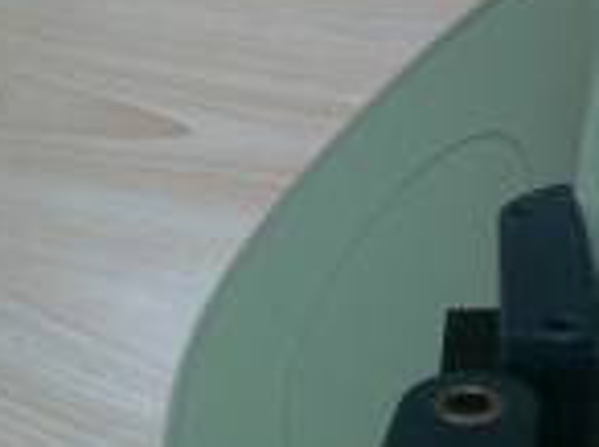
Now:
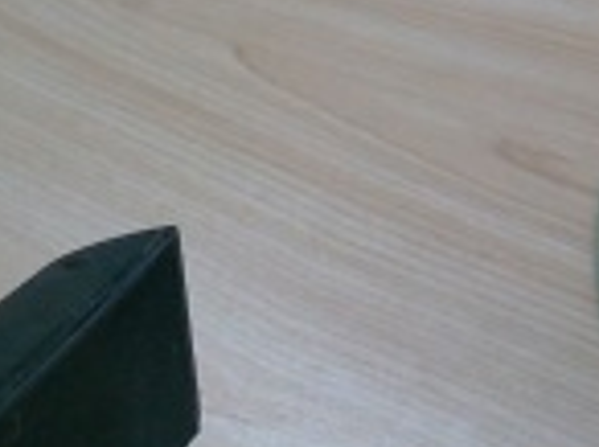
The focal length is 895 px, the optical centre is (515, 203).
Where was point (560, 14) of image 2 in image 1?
[270, 147]
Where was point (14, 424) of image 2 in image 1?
on the gripper
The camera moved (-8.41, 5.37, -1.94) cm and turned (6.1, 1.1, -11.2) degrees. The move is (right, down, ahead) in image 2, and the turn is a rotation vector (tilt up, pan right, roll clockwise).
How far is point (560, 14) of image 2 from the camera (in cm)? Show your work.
Match in image 1: (270, 147)
Lens distortion: small
With the camera's turn undone = (270, 147) rotated by (-6.1, -1.1, 11.2) degrees = (259, 193)
Disparity in x = 259 - 560 = -301 px
Pixels from centre = 259 - 515 = -256 px
Depth = (focal length * move right - pixels from centre * move ahead) / disparity = (895 * (-8.41) - (-256) * (-1.94)) / (-301) = (-7526.95 - 496.64) / (-301) = -8023.59 / (-301) = 26.7 cm
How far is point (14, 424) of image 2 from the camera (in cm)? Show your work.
Match in image 1: it moves with the camera, so can't triangulate
Depth ≈ 6.3 cm
